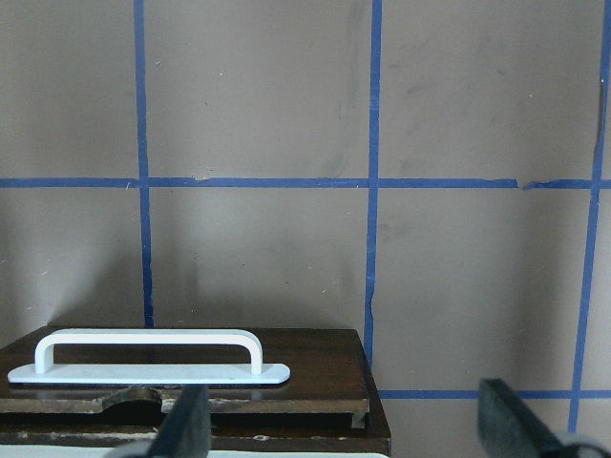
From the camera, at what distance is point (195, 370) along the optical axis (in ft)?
1.108

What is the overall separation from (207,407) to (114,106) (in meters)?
0.397

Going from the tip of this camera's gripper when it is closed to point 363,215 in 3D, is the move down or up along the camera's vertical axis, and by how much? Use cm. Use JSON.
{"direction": "up", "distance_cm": 7.4}

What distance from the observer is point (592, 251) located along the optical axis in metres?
0.475

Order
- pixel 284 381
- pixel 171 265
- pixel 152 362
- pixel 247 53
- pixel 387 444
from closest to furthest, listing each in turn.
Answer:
pixel 387 444
pixel 284 381
pixel 152 362
pixel 247 53
pixel 171 265

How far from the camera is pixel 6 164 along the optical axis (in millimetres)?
462

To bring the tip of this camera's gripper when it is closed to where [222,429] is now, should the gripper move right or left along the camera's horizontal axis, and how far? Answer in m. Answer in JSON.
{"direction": "left", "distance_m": 0.069}

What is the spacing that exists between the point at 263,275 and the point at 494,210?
0.837ft

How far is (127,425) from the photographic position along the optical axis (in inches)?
12.69

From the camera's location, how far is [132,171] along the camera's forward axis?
46.3 cm

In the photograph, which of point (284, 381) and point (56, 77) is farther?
point (56, 77)

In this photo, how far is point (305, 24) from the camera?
0.444 meters

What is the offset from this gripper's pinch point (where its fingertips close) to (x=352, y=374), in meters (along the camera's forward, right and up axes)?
(0.196, 0.025, -0.058)

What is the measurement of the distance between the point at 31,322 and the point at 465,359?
1.577 feet

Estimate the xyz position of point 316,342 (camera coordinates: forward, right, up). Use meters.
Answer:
(0.436, 0.009, -0.110)

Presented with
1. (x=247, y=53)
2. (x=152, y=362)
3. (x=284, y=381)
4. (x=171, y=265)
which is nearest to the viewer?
(x=284, y=381)

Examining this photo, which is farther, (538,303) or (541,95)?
(538,303)

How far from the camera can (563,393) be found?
1.633 feet

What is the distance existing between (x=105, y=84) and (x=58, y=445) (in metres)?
0.336

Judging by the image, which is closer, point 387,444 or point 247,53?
point 387,444

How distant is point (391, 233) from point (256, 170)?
158mm

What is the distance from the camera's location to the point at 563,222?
47.1cm

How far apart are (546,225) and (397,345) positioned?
0.672 feet

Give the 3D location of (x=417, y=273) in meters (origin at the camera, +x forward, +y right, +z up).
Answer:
(0.478, 0.119, -0.046)

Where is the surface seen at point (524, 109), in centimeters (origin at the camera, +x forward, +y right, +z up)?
(45.5, 22.4, 12.5)

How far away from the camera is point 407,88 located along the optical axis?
45.2 cm

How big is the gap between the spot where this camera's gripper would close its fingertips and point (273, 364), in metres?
0.205
